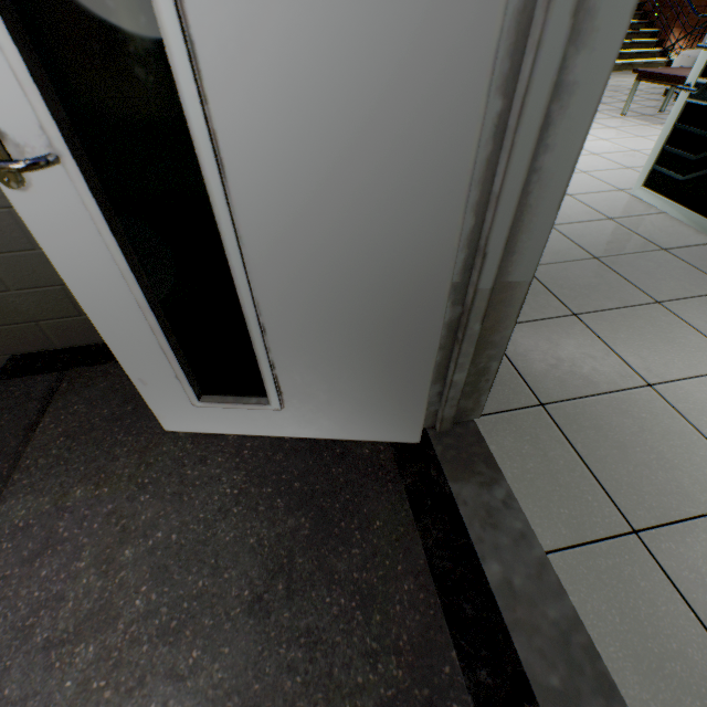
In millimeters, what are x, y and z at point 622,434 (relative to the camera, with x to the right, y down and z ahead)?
(1014, 306, 1332)

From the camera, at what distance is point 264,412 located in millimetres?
1245

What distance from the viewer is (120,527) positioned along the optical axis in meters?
1.12

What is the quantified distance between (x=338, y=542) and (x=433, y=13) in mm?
1225

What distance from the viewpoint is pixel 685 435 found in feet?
4.34

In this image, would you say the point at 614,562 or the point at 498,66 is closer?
the point at 498,66

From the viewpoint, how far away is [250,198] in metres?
0.73

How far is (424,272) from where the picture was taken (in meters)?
0.82

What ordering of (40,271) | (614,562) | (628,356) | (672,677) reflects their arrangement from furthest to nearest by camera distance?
(628,356) > (40,271) > (614,562) > (672,677)

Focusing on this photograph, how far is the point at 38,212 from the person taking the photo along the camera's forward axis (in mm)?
783

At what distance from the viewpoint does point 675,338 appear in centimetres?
171

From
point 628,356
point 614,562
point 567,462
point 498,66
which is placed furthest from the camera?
point 628,356

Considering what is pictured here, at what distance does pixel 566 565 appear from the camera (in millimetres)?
1023

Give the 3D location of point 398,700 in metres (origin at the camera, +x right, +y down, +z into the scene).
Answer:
(0.10, 0.81, 0.83)

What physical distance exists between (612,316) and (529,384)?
2.47 feet

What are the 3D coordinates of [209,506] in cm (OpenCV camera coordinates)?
(-48, 50, 117)

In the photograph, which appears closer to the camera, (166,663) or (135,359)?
(166,663)

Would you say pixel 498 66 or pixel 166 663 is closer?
pixel 498 66

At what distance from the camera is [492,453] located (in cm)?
129

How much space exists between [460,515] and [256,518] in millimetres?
651

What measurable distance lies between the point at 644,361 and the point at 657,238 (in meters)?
1.43

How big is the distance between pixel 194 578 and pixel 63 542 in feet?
1.48

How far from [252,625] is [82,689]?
1.33ft
